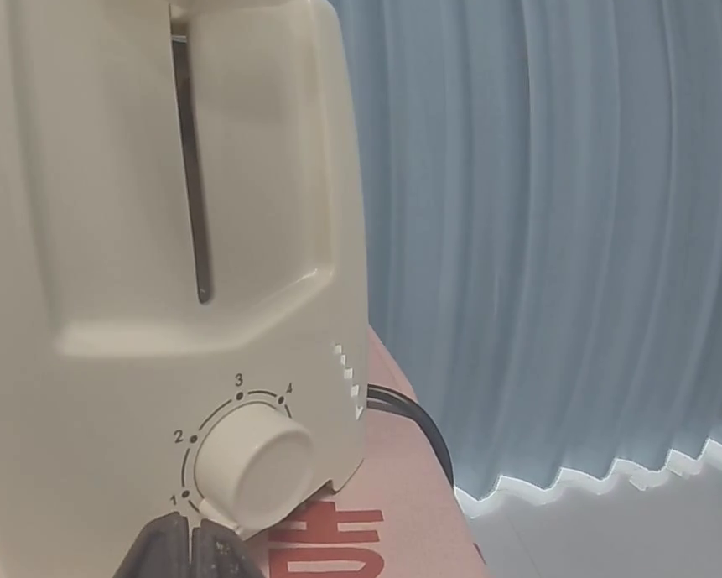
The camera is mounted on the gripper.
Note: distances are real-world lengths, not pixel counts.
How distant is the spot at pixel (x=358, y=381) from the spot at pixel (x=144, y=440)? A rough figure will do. 76 millimetres
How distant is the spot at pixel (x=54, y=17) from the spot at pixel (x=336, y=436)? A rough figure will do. 131 millimetres
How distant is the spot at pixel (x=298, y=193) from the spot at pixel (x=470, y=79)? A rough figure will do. 921 millimetres
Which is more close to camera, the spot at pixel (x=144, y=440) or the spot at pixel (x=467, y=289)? the spot at pixel (x=144, y=440)
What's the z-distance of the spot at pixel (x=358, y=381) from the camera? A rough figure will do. 141 millimetres
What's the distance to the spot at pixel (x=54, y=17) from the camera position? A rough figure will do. 55 millimetres
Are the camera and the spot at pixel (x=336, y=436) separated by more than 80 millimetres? yes
